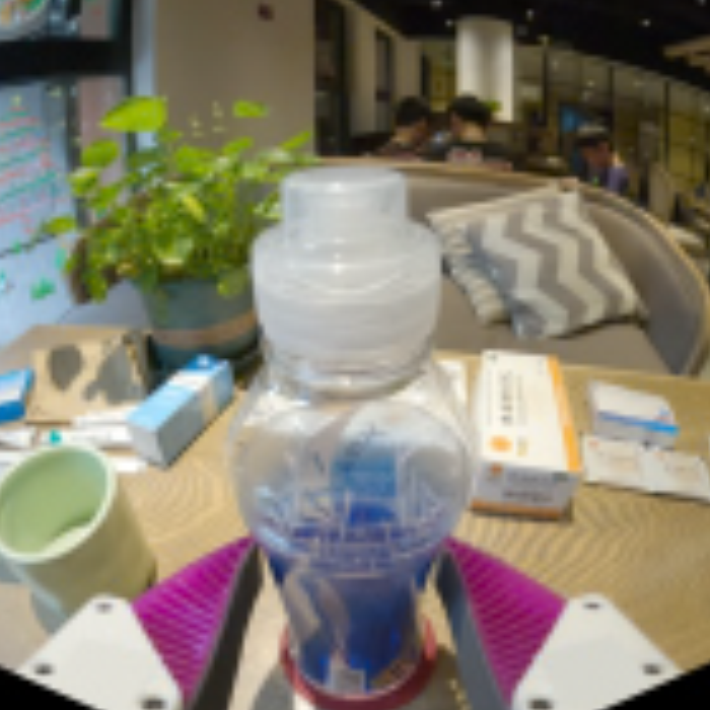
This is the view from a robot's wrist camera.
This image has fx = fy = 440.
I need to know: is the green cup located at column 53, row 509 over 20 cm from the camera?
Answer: Yes.
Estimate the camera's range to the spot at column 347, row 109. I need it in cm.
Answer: 413 cm.
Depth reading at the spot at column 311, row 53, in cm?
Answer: 295 cm.
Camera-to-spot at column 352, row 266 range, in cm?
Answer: 8 cm.
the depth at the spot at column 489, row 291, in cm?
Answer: 114 cm.
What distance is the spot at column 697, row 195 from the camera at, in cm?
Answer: 460 cm.
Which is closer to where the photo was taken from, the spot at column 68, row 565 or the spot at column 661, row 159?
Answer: The spot at column 68, row 565.
